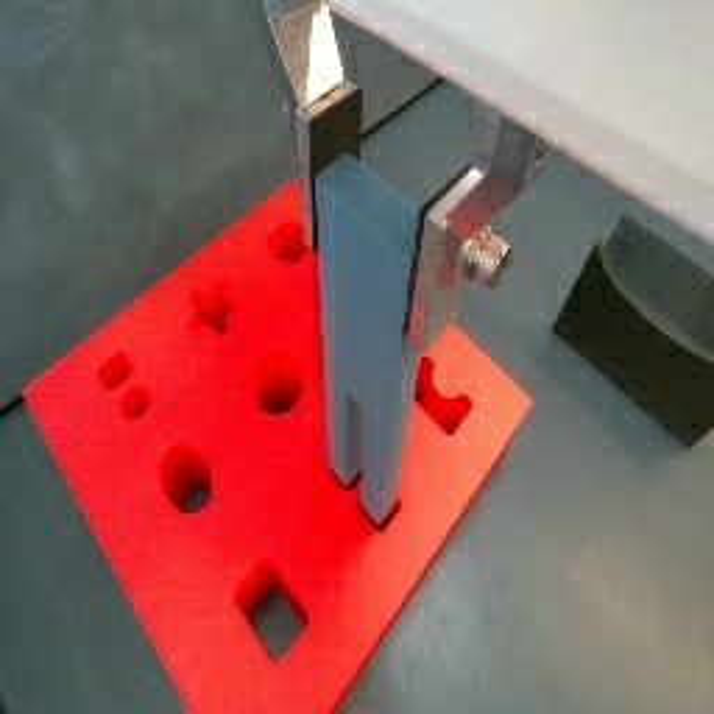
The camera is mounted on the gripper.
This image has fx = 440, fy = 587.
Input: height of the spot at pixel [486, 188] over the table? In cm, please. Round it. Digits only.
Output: 22
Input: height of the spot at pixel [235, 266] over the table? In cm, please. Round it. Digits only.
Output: 5
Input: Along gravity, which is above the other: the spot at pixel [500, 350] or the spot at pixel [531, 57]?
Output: spot at pixel [531, 57]
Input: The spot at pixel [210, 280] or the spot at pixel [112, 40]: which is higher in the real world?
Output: spot at pixel [112, 40]
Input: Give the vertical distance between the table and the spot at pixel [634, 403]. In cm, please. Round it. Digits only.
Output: 0
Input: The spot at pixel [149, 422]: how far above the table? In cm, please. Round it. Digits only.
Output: 5
